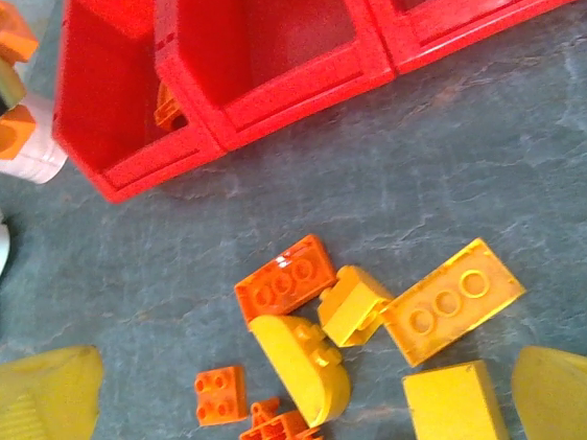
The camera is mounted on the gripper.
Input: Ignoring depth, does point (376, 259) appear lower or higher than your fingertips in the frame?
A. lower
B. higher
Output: B
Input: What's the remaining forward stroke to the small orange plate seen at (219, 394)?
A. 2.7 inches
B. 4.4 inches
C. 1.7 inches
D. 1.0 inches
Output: B
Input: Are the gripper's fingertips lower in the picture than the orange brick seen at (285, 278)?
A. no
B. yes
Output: B
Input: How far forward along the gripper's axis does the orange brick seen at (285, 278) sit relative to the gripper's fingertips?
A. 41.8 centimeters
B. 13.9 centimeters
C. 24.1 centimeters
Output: B
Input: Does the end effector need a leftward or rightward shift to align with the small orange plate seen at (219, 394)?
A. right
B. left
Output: B
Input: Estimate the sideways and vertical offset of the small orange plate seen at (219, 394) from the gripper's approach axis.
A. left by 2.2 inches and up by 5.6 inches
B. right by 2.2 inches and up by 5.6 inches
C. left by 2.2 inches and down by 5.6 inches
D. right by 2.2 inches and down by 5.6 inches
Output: C
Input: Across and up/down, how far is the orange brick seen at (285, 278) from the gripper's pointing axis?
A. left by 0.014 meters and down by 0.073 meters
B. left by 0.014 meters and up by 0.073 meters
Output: A
